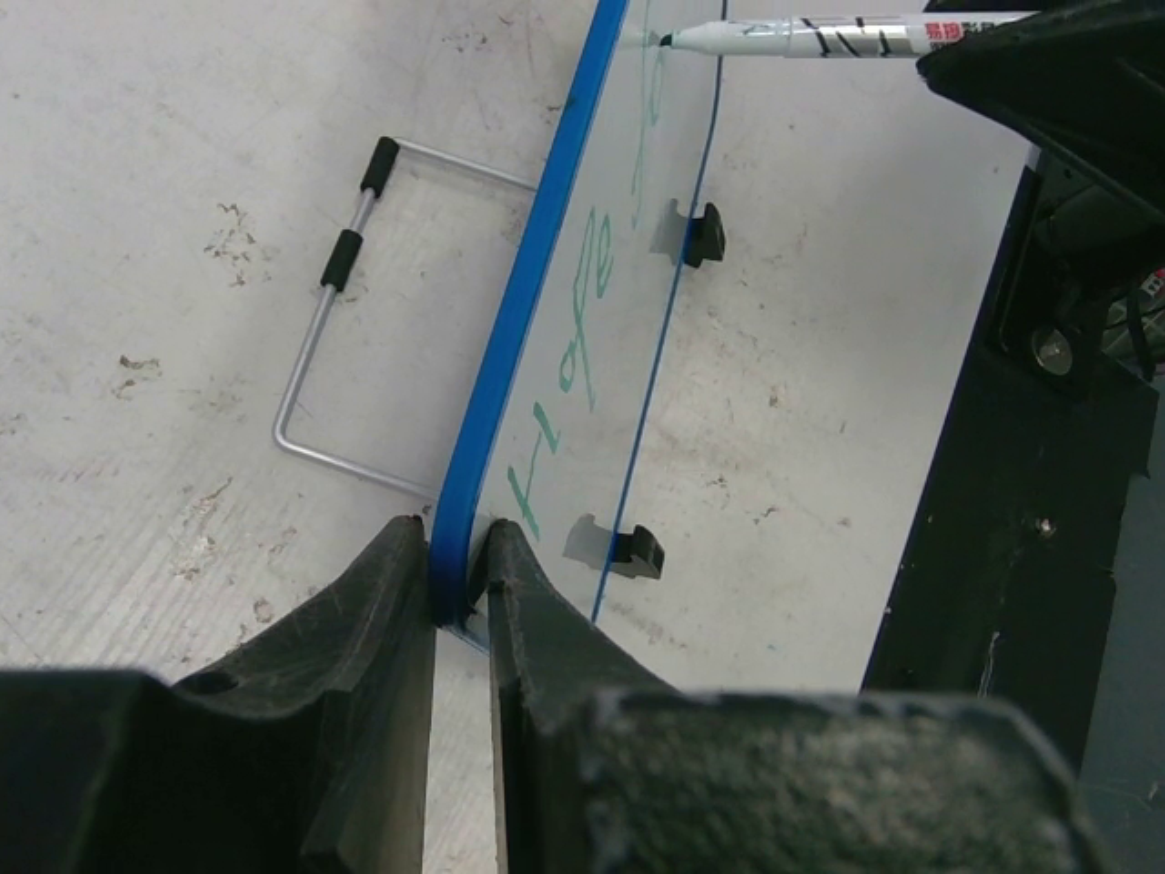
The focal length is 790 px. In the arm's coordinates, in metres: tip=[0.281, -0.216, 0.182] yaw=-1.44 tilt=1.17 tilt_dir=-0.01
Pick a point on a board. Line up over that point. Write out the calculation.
Board: at (543, 456)
Spot straight below the gripper: (456, 536)
Offset right in the image ≈ 0.019 m
Offset up in the image ≈ 0.018 m
Image right, in the arm's axes = (cos(yaw), sin(yaw)) = (cos(-1.44), sin(-1.44)) = (0.130, -0.991)
Image up, in the arm's axes = (-sin(yaw), cos(yaw)) = (0.991, 0.130)
Move = offset right × image right + offset up × image up = 0.019 × (0.130, -0.991) + 0.018 × (0.991, 0.130) = (0.020, -0.016) m
Target = tip + move = (0.281, -0.216) + (0.020, -0.016) = (0.301, -0.232) m
Length of the move = √(0.020² + (-0.016)²) = 0.026 m
Already lined up (within 0.02 m)? 0.026 ≥ 0.02, so no
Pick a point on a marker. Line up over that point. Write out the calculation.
Marker: at (832, 35)
Spot straight below the gripper: (456, 536)
Offset right in the image ≈ 0.096 m
Offset up in the image ≈ 0.133 m
Image right, in the arm's axes = (cos(yaw), sin(yaw)) = (cos(-1.44), sin(-1.44)) = (0.130, -0.991)
Image up, in the arm's axes = (-sin(yaw), cos(yaw)) = (0.991, 0.130)
Move = offset right × image right + offset up × image up = 0.096 × (0.130, -0.991) + 0.133 × (0.991, 0.130) = (0.144, -0.078) m
Target = tip + move = (0.281, -0.216) + (0.144, -0.078) = (0.425, -0.294) m
Length of the move = √(0.144² + (-0.078)²) = 0.164 m
Already lined up (within 0.02 m)? 0.164 ≥ 0.02, so no
